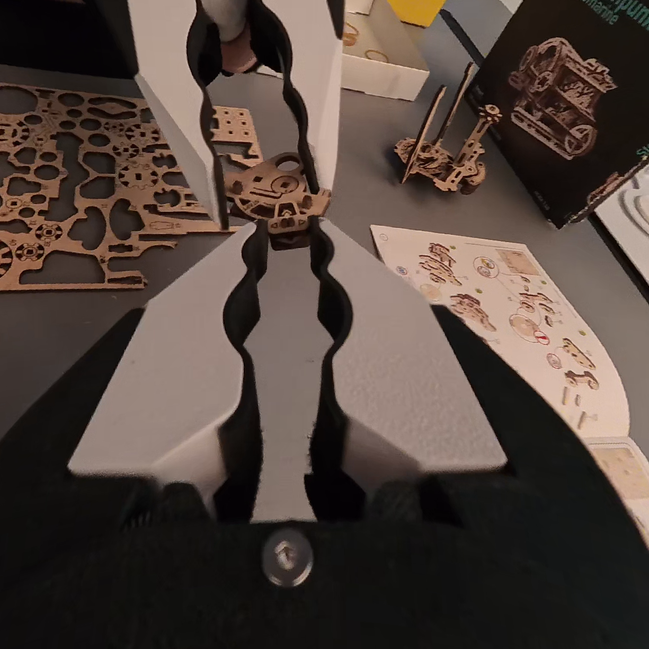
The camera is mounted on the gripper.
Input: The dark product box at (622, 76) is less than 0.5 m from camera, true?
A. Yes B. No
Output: A.
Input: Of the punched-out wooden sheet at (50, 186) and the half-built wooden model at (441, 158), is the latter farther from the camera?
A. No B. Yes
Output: B.
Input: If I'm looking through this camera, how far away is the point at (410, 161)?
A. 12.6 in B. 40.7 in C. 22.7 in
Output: A.
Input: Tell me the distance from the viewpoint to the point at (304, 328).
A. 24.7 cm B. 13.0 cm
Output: A.
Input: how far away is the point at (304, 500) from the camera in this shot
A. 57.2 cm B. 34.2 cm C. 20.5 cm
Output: C.
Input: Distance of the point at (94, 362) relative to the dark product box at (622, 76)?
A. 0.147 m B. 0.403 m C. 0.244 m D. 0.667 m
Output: B.
